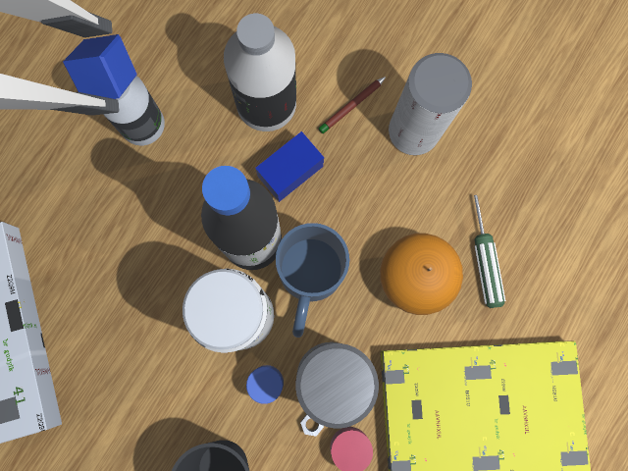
What's the spatial distance between the can near x=429, y=102 and the cylinder near x=265, y=384, in inches? 11.4 in.
For my depth test, please say which of the bottle near x=261, y=73 and the mug near x=311, y=266 is the farther object. The mug.
If I'm looking through this camera, how far away is the can near x=429, y=102, in inches? 20.9 in.
Work out how far the bottle near x=261, y=73 is from the surface at x=130, y=72. Use inches. 8.1 in.
Camera-to-cylinder near x=265, y=384 range, in inches? 23.2 in.
What depth would a depth sensor at the camera report for the surface at x=46, y=278, in inches? 25.0 in.
What is the Euclidean distance between the surface at x=429, y=260 and the mug near x=311, y=266, in inches? 4.9 in.
